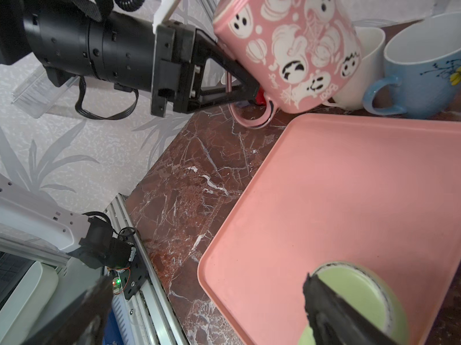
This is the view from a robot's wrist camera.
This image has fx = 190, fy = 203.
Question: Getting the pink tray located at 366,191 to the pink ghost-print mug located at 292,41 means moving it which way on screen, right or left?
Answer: Left.

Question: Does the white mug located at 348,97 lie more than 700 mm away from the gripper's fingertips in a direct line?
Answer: No.

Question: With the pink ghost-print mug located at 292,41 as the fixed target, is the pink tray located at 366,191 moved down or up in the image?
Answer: Up.

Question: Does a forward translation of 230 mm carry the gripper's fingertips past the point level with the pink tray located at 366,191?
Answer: Yes.

